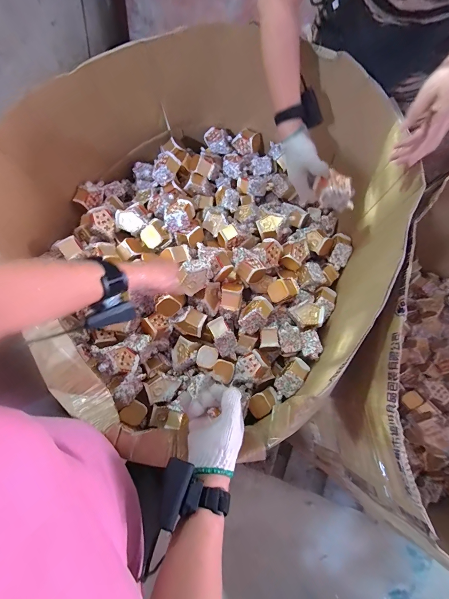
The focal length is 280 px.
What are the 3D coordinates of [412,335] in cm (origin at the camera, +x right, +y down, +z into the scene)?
(65.9, 12.7, 96.6)

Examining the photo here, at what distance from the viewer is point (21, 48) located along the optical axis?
3.778 feet

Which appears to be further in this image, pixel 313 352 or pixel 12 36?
pixel 12 36

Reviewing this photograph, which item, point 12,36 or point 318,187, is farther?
point 12,36

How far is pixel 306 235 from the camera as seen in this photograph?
0.756 metres

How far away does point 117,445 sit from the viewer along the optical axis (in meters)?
0.412

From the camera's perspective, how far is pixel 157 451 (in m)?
0.421

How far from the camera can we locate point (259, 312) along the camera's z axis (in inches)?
24.79

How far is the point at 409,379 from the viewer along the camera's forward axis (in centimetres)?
92.5

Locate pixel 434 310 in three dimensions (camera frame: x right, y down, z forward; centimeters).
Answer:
(78.0, 4.2, 102.7)

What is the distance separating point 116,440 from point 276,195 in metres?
0.740

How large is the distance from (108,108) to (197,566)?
2.991 ft

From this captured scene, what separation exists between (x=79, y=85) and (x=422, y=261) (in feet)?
4.328

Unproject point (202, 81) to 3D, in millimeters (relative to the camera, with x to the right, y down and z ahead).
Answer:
(-61, -595, 755)

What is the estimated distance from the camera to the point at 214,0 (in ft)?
3.997

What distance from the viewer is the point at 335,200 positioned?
0.610 metres

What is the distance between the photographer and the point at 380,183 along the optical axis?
63.6 centimetres

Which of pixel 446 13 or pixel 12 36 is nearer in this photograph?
pixel 446 13

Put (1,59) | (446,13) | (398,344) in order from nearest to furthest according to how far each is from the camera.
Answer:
(398,344) < (446,13) < (1,59)

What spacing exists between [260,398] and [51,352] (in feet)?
1.391

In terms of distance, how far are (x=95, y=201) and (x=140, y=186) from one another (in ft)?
0.446

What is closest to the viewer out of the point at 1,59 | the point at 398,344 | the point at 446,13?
the point at 398,344

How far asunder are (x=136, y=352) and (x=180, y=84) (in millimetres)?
711
